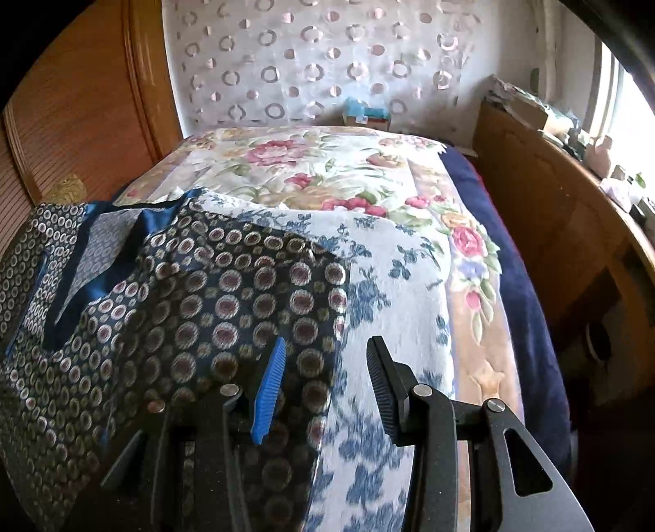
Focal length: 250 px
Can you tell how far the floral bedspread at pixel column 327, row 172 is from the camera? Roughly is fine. About 31 in.
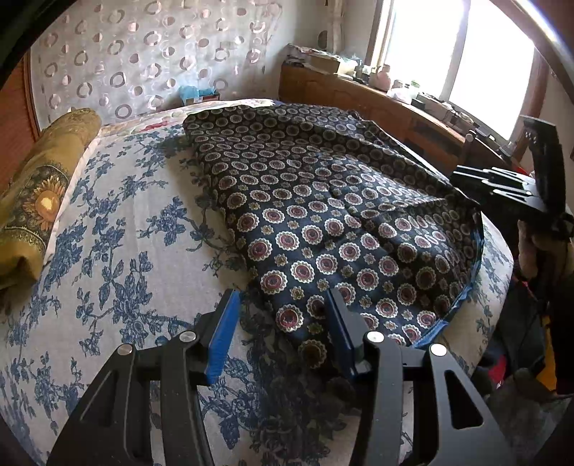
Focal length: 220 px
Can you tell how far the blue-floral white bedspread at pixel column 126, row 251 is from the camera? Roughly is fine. About 5 in.
